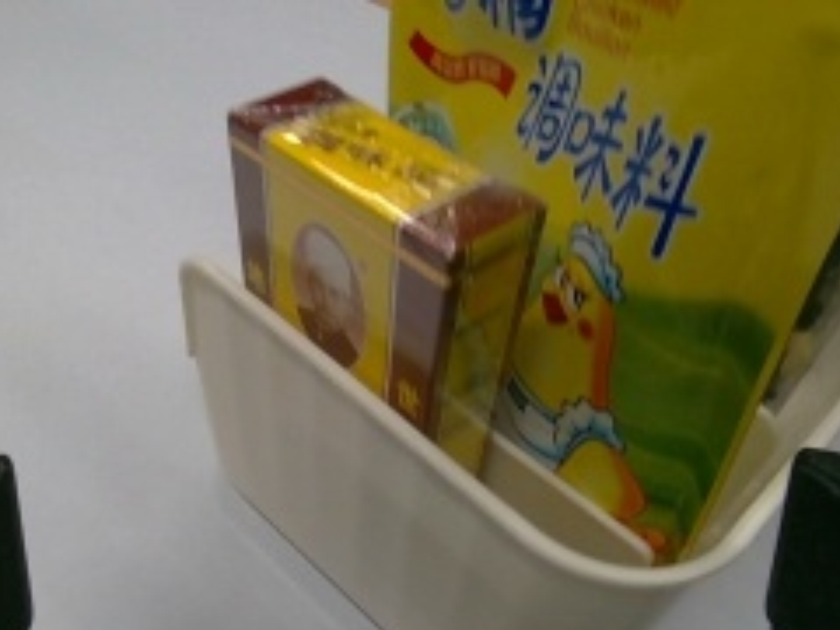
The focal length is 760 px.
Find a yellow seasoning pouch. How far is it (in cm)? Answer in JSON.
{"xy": [687, 117], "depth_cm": 11.3}
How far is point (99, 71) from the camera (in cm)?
43.4
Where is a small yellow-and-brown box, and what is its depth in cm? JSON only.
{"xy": [386, 236], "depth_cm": 13.4}
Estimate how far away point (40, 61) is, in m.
0.439
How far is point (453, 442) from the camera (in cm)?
16.3
